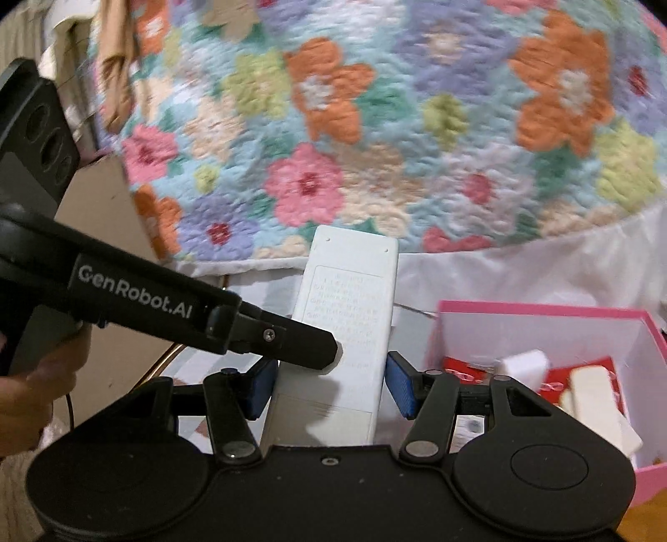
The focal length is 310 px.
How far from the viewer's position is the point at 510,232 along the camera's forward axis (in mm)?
357

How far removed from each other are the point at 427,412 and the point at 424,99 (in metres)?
0.36

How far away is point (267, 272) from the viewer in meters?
0.62

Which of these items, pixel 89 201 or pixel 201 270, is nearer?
pixel 89 201

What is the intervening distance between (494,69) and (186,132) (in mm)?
548

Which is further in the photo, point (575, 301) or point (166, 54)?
point (166, 54)

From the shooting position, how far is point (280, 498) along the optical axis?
4.4 centimetres

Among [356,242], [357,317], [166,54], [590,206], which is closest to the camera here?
[357,317]

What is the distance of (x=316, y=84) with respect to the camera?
377 mm

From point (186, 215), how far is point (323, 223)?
0.894 feet

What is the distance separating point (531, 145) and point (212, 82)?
548mm

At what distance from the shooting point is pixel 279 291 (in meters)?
0.61

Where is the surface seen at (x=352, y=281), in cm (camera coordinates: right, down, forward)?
(1.1, -0.3, 15.2)

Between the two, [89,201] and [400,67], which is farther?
[89,201]

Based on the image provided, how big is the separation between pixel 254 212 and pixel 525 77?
49.6 centimetres

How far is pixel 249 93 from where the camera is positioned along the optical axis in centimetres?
47.2

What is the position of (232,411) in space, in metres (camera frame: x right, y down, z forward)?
(-0.025, 0.031, 0.072)

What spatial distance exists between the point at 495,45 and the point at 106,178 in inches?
23.61

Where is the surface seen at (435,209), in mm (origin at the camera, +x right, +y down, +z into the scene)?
(146, -109, 405)

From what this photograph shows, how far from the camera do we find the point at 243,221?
56.9cm

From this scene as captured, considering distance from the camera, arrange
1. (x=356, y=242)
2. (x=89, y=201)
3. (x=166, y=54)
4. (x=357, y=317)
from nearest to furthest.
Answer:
(x=357, y=317)
(x=356, y=242)
(x=89, y=201)
(x=166, y=54)

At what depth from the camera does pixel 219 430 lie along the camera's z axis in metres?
0.06

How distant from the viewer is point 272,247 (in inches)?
22.33
